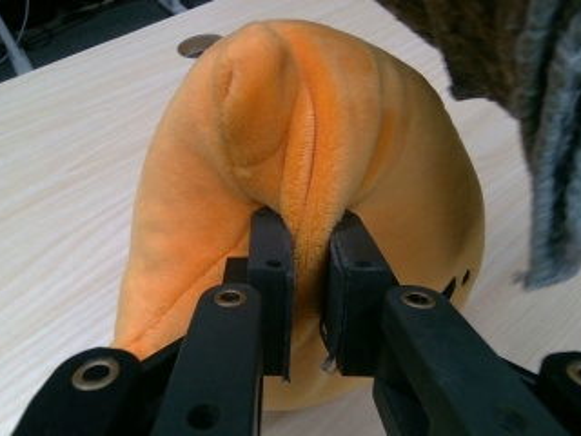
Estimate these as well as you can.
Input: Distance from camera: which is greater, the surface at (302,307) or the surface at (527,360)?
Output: surface at (527,360)
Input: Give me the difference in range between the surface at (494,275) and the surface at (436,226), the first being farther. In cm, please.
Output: 9.7
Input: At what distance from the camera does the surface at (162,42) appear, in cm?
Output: 40.4
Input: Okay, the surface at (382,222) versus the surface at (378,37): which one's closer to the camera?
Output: surface at (382,222)
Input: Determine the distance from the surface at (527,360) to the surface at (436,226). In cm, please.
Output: 11.4
